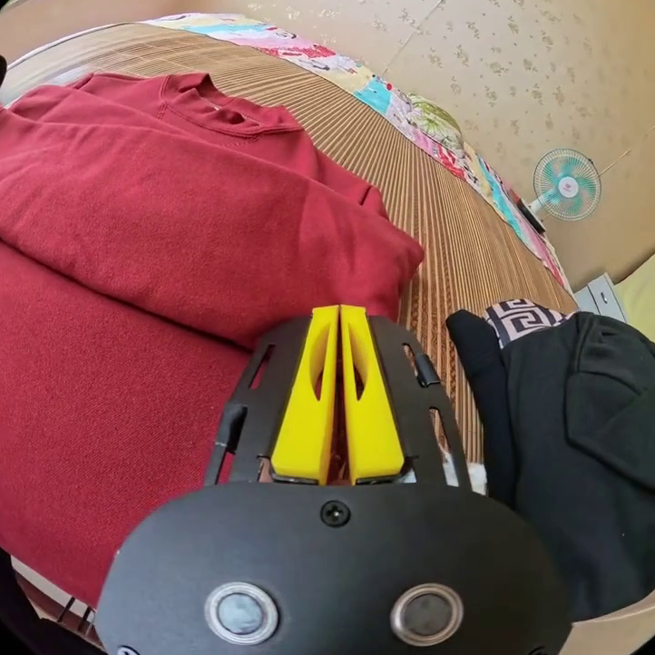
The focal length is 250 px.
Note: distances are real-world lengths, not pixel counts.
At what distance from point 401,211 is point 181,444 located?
40.0 centimetres

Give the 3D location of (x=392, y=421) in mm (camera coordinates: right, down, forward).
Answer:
(19, 28, 71)

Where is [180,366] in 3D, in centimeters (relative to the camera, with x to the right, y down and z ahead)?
(-8.5, 2.3, 13.2)

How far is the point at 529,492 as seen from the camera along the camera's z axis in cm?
14.1

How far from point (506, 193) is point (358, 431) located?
163.7cm

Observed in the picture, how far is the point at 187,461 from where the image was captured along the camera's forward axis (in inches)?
4.49

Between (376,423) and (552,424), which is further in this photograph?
(552,424)

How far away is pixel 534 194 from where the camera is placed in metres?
1.23

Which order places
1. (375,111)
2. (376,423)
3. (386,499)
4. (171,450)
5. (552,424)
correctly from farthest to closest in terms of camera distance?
(375,111) > (552,424) > (171,450) > (376,423) > (386,499)

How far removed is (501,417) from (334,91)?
80.7cm

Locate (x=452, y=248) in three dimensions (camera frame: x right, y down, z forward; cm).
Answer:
(21.6, -13.6, 39.2)

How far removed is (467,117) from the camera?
3.405ft

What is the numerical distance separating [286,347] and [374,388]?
0.121 ft

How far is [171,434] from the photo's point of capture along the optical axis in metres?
0.12

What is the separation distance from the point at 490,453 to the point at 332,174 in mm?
343

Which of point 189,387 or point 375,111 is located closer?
point 189,387

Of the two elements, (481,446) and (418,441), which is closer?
(418,441)

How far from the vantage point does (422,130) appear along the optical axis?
0.83 m

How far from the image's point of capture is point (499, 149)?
1113 mm

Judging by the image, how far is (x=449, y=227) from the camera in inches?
16.97

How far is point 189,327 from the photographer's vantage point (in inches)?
5.60

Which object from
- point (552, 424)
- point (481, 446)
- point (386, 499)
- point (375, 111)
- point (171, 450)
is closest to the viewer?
point (386, 499)

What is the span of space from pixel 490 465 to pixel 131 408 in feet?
0.99
